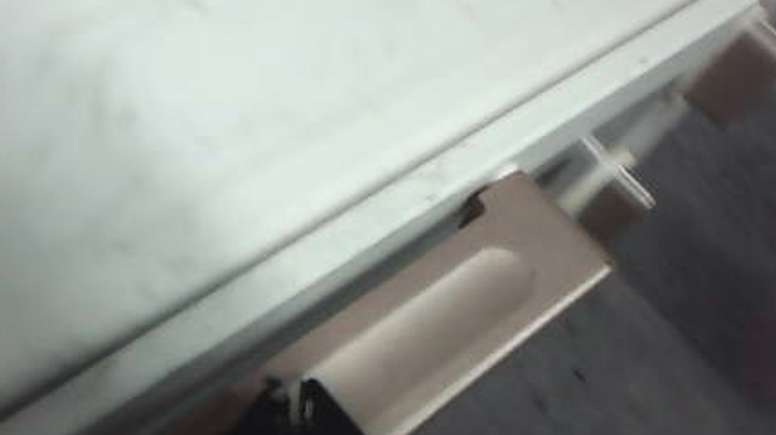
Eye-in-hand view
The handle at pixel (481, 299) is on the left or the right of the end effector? right
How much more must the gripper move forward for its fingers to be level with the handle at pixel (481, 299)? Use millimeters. 9
